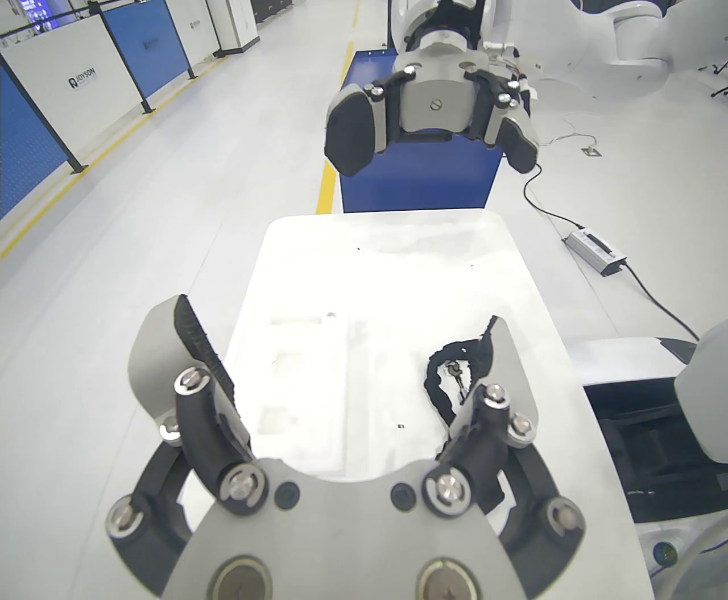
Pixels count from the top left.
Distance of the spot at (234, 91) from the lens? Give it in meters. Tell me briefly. Estimated at 3.404 metres.
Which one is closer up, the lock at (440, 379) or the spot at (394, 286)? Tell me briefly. Looks like the lock at (440, 379).
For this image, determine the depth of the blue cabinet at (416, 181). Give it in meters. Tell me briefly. 0.707 metres.
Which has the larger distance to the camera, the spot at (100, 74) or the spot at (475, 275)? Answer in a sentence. The spot at (100, 74) is farther.
